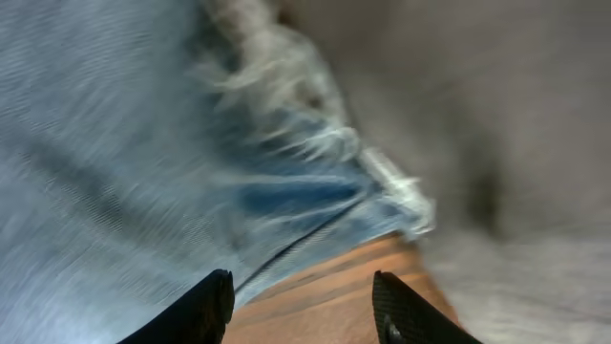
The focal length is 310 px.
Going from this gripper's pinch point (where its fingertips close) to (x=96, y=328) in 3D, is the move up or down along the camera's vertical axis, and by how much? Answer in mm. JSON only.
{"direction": "down", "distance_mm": 36}

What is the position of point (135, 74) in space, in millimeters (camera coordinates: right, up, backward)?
(-33, 19, -61)

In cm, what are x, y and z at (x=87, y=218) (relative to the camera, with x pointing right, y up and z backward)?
(-6.4, -1.4, -9.1)

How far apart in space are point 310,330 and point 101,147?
112 millimetres

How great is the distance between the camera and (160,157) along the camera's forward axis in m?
0.076

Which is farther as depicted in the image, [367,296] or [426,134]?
[367,296]

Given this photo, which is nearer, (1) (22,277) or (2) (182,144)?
(2) (182,144)

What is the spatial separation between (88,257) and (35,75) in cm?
6.7

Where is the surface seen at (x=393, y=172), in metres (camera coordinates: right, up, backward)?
(0.022, 0.000, -0.076)

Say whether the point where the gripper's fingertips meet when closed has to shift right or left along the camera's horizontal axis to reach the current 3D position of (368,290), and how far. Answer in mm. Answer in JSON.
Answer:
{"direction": "right", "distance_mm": 24}

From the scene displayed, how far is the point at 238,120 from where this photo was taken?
0.221ft

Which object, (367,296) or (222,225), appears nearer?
(222,225)

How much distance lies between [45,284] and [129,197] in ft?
0.215

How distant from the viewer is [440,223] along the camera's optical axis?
0.088m

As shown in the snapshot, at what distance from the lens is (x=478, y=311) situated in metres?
0.102

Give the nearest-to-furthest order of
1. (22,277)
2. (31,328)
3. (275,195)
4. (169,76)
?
(169,76), (275,195), (22,277), (31,328)

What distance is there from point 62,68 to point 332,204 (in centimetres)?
6.7

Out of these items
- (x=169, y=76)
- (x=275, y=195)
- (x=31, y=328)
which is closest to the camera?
(x=169, y=76)

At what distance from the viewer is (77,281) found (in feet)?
0.371

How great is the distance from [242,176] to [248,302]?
6.6 centimetres

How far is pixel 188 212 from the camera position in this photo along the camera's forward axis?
89 millimetres

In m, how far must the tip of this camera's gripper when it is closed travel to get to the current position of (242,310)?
0.045

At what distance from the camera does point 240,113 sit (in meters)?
0.066

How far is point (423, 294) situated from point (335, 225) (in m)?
0.048

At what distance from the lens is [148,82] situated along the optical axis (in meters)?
0.062

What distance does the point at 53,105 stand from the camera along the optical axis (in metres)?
0.066

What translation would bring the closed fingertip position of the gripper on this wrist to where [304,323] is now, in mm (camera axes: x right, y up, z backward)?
(1, -30, -38)
